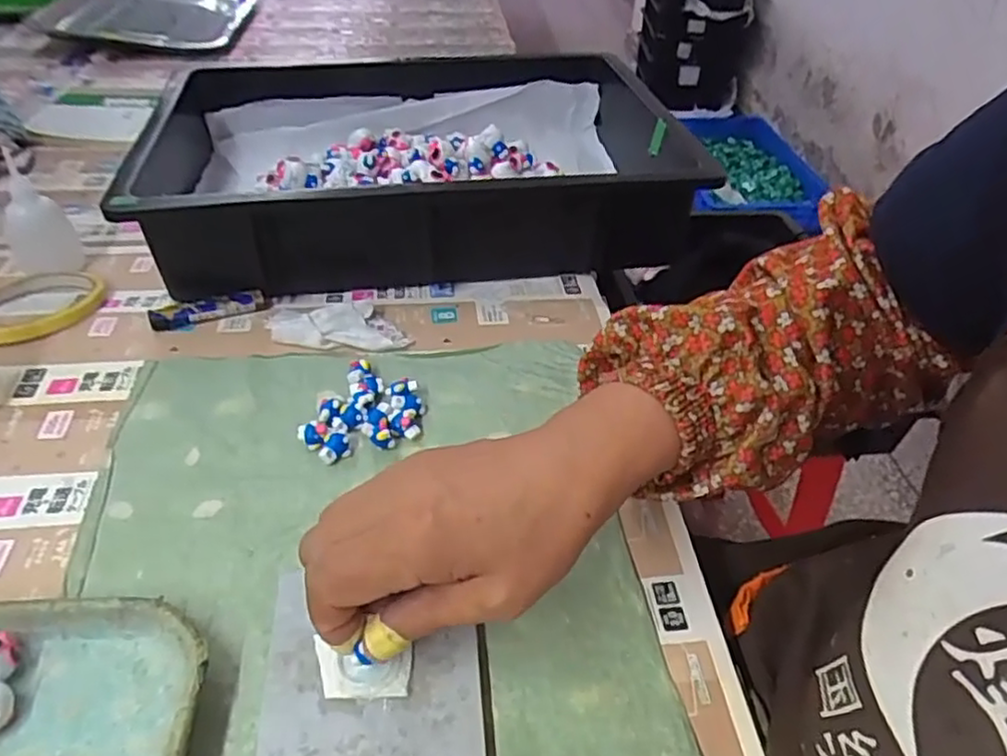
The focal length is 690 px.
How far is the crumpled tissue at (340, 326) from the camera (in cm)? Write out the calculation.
Edges: (271, 337), (409, 338)
Physical span ≈ 9.9 cm
Apparent span = sqrt((409 - 271)^2 + (338 - 337)^2) = 138 px
Depth = focal length * physical span / apparent span = 690 * 9.9 / 138 = 49.5 cm
